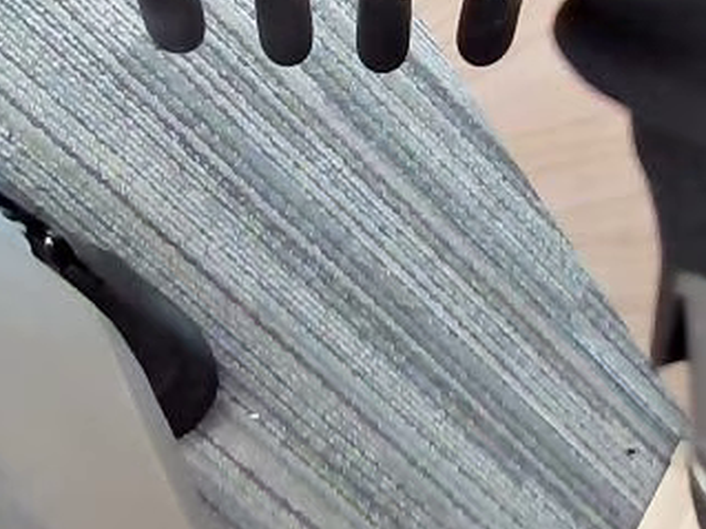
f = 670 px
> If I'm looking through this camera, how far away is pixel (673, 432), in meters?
Pixel (673, 432) sits about 0.487 m away.
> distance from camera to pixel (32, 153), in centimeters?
I'd estimate 34.6 cm.
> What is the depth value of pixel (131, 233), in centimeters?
The camera is 36.2 cm from pixel (131, 233).
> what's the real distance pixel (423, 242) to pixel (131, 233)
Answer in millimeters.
About 174 mm apart.
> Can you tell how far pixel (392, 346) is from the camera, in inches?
Estimated at 16.2 in.
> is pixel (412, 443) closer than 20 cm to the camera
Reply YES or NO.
NO
